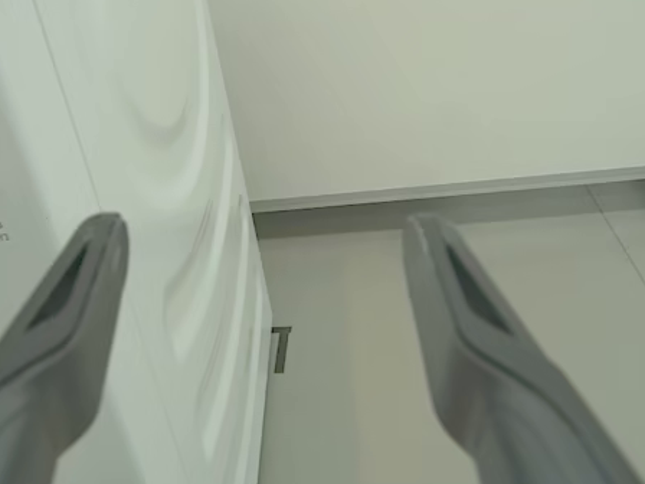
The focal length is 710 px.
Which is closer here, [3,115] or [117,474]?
[3,115]

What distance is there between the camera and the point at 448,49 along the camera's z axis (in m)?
0.914

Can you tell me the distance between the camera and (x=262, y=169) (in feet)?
3.273

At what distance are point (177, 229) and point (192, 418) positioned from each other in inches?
5.20

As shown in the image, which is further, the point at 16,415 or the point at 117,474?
the point at 117,474

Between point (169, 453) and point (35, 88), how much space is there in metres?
0.240

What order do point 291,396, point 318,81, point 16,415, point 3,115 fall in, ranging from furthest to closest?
point 318,81, point 291,396, point 3,115, point 16,415

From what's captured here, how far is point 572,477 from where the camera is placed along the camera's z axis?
6.8 centimetres

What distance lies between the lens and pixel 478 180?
101.1 centimetres

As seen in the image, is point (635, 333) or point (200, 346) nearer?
point (200, 346)

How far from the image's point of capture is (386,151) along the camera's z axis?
986 millimetres

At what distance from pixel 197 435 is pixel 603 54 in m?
0.714

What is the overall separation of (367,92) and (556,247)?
338mm

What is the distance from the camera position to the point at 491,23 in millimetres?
898

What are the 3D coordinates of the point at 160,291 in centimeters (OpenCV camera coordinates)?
(-10.4, 3.1, 43.9)

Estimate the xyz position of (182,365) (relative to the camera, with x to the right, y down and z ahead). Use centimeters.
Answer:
(-9.6, 8.2, 47.1)

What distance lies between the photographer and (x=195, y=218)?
0.551 metres

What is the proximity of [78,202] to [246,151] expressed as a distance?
665mm

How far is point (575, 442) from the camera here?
0.072 metres

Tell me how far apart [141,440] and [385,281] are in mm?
633

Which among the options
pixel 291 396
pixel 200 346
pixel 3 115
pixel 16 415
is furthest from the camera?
pixel 291 396

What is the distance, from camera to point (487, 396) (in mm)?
81

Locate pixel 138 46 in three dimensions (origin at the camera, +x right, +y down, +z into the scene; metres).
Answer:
(-0.121, -0.128, 0.448)
